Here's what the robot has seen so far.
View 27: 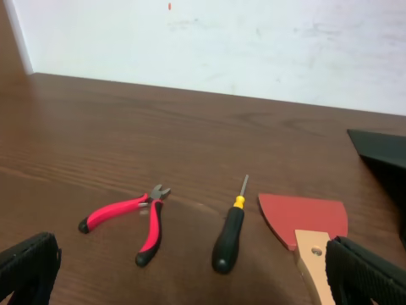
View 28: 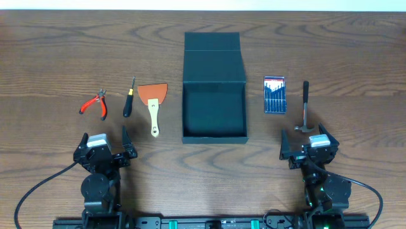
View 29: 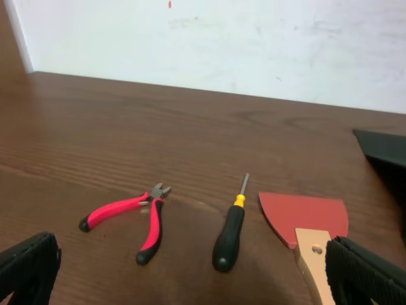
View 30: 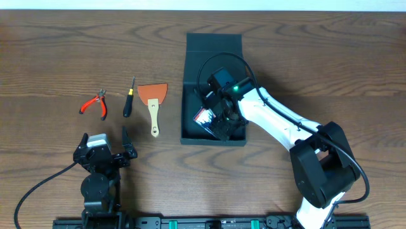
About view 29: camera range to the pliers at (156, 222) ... 0.285 metres
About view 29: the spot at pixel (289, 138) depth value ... 0.461 metres
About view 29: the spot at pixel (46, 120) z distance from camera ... 0.480 metres
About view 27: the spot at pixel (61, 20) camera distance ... 0.583 metres
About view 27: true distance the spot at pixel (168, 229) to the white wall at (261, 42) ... 0.406 metres
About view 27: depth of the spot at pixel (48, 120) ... 0.481 metres
